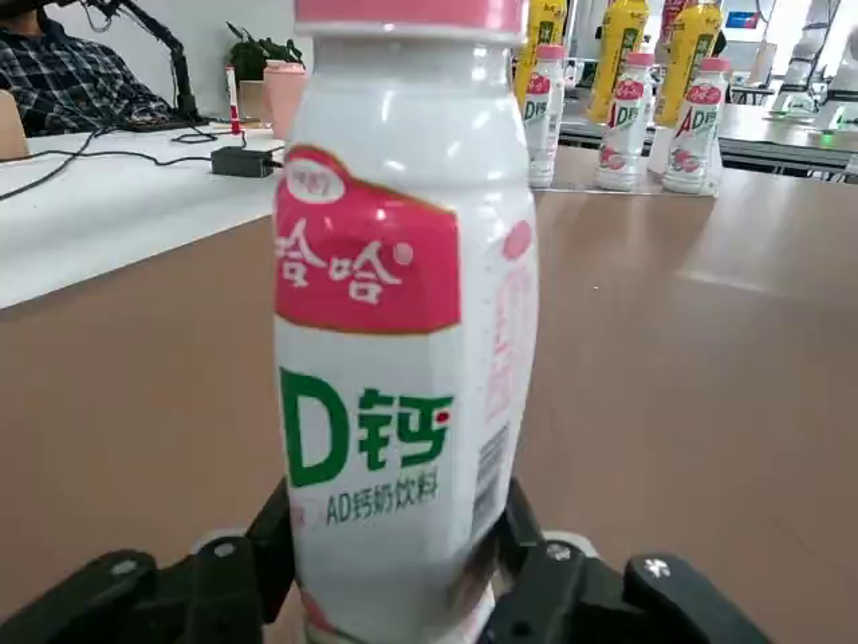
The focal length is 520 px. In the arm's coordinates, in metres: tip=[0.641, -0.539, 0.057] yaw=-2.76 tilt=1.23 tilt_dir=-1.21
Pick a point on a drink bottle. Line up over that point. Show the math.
Drink bottle: pixel (404, 337)
Where the gripper would land: (399, 619)
Offset right in the image: about 0.001 m
Offset up in the image: about -0.044 m, ignoring height (the point only appears above the landing spot because of the viewpoint)
Image right, in the arm's axes = (cos(yaw), sin(yaw)) = (cos(-2.76), sin(-2.76)) = (-0.928, -0.372)
Image up, in the arm's axes = (-sin(yaw), cos(yaw)) = (0.372, -0.928)
Move = offset right * image right + offset up * image up = 0.001 * (-0.928, -0.372) + (-0.044) * (0.372, -0.928) = (-0.017, 0.040) m
Target = tip + move = (0.641, -0.539) + (-0.017, 0.040) = (0.624, -0.499) m
Distance to move = sqrt((-0.017)^2 + 0.040^2) = 0.043 m
Lined up before moving (within 0.02 m)? 0.043 >= 0.02, so no
